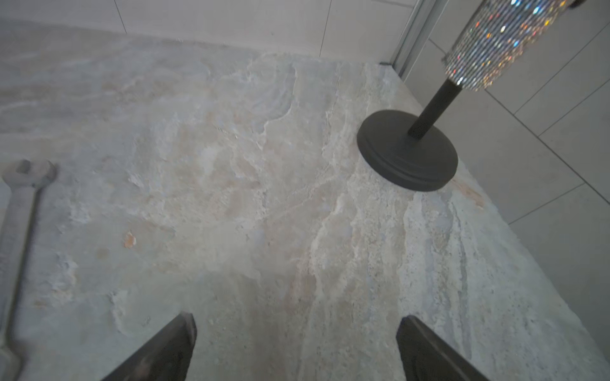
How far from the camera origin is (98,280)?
13.5 cm

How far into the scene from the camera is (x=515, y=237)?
0.21m

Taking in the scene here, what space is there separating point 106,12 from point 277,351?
442 millimetres

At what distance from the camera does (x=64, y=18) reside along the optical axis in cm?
29.2

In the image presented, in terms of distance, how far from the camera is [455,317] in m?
0.16

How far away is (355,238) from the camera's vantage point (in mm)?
180

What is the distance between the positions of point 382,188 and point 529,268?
0.463 feet

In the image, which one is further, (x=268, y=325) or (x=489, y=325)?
(x=489, y=325)

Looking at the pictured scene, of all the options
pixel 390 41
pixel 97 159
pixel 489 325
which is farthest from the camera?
pixel 390 41

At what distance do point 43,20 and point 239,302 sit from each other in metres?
0.45

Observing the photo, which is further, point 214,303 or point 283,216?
point 283,216

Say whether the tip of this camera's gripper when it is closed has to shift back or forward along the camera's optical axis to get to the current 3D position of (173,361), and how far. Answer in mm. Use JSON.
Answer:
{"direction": "back", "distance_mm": 18}

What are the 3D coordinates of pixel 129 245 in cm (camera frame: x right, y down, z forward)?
(-11.8, 3.1, 15.0)

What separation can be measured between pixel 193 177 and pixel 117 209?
0.188ft

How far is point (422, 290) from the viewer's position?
16.4 cm

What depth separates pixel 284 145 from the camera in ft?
0.75

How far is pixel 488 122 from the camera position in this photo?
24.8 centimetres

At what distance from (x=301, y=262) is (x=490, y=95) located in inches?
11.16

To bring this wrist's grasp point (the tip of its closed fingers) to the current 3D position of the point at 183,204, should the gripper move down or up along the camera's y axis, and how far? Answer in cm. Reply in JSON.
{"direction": "up", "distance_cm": 4.5}

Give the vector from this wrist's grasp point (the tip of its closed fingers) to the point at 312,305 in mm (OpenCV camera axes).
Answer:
(9, 18, 51)

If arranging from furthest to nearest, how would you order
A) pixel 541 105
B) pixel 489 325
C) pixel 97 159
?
pixel 541 105, pixel 97 159, pixel 489 325

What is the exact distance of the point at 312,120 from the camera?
26.0 cm

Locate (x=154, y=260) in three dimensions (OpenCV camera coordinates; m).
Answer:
(-0.098, 0.040, 0.147)

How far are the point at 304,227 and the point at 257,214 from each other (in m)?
0.04

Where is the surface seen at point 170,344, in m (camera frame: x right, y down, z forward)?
(-0.045, 0.048, 0.075)

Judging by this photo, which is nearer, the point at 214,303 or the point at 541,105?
the point at 214,303

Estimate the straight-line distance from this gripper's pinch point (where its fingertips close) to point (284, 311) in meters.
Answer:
0.05
